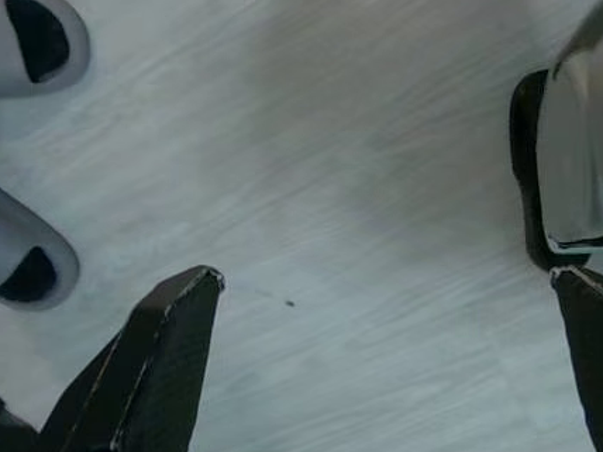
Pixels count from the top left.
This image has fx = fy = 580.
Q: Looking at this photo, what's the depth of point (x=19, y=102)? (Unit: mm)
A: The depth is 566 mm.
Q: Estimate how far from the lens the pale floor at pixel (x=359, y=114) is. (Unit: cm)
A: 51 cm or so.
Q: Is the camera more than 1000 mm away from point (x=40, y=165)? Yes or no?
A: no
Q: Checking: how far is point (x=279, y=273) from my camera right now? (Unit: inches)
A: 23 in, roughly.
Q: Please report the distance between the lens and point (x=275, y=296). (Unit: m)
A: 0.59 m or so.
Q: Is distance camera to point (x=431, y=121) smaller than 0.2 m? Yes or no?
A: no
